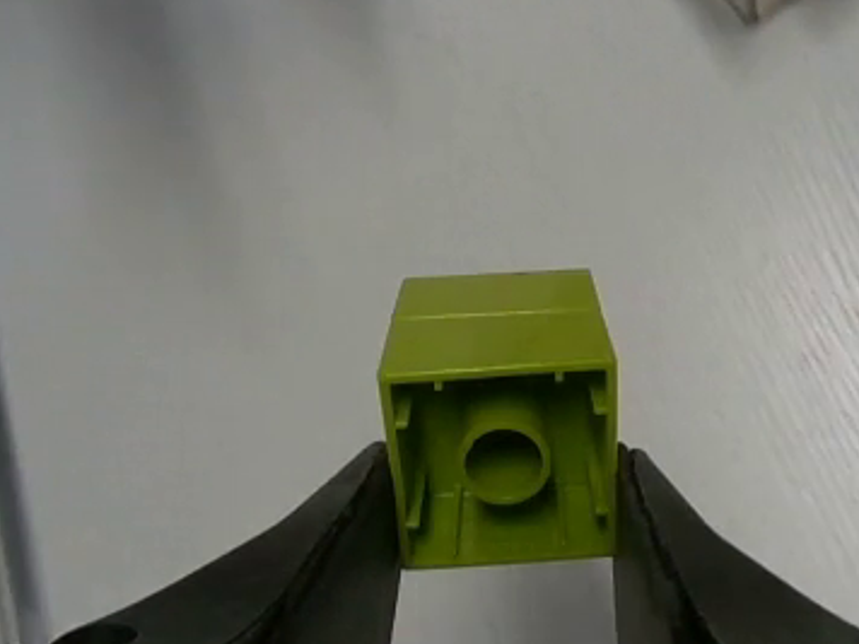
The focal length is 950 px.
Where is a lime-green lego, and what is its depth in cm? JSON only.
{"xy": [498, 363], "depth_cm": 13.0}
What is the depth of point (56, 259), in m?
0.366
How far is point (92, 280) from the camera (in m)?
0.359
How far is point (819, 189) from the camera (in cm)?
29.6
